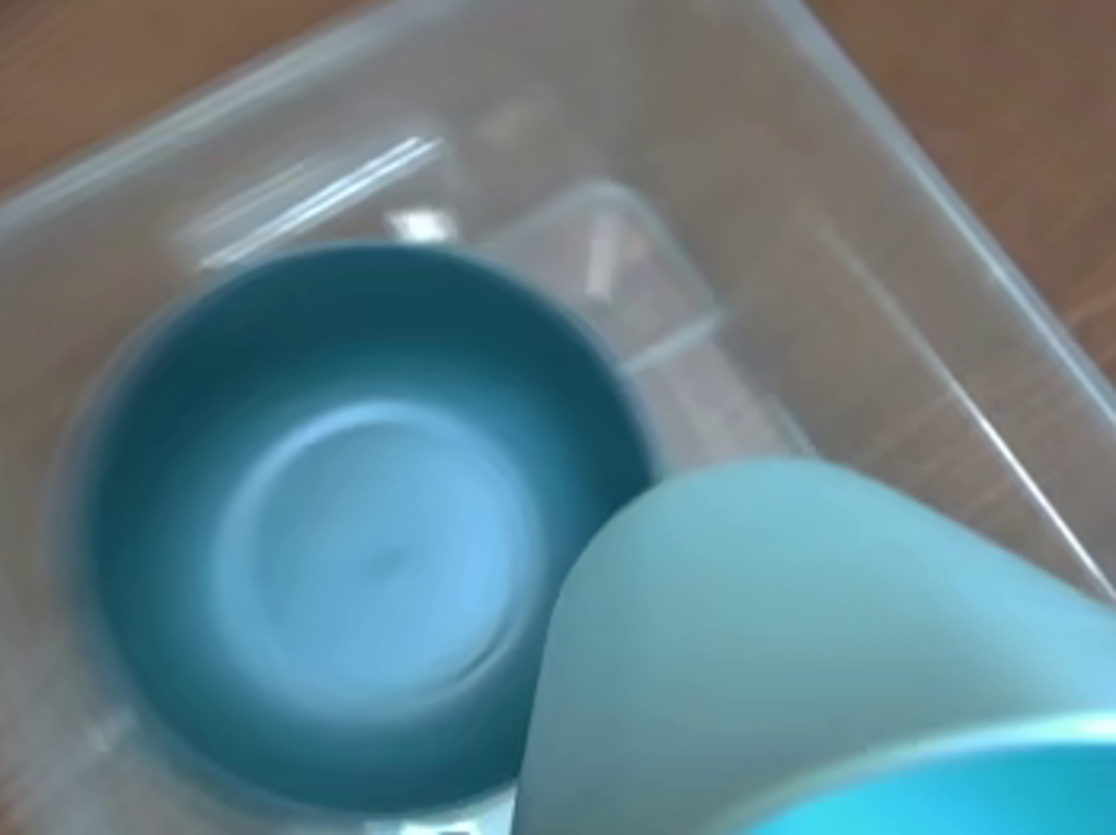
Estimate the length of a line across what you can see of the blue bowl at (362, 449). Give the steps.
Physical span: about 16.7 cm
Edge pixels: (216, 780), (457, 257)
Span in pixels = sqrt((457 - 216)^2 + (780 - 257)^2) = 576 px
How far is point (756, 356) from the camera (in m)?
0.403
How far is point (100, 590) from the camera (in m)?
0.293
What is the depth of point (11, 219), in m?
0.270
